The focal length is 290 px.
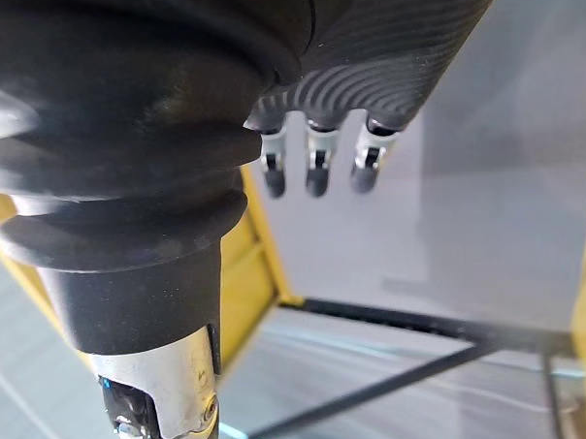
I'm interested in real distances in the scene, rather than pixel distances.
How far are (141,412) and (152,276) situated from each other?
0.038 metres

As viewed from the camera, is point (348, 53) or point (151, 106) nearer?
point (151, 106)

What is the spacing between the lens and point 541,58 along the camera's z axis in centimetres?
30.4

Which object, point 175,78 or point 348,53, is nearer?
point 175,78

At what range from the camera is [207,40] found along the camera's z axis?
50 mm

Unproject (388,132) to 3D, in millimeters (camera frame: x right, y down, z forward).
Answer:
(42, -39, 135)

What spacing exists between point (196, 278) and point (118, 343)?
0.024 m

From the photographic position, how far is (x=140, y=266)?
59mm

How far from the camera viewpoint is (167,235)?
0.194ft

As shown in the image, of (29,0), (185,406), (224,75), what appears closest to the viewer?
(29,0)

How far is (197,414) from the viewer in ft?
0.266

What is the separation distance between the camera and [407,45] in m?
0.078

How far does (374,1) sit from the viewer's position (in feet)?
0.211

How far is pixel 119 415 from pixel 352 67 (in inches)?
4.47

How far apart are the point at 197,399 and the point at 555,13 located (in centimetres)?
41.3

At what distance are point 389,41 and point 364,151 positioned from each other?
8.1 centimetres

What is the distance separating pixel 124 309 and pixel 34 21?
0.057m

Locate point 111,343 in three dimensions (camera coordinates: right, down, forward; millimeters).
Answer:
(-44, 30, 68)

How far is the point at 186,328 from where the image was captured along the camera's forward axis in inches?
2.99

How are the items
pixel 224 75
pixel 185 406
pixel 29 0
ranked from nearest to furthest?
pixel 29 0, pixel 224 75, pixel 185 406

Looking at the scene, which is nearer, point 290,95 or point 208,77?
point 208,77

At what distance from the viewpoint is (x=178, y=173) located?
0.054 m

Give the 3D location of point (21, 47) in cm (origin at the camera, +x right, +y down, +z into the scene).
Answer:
(-3.5, -2.2, 3.7)
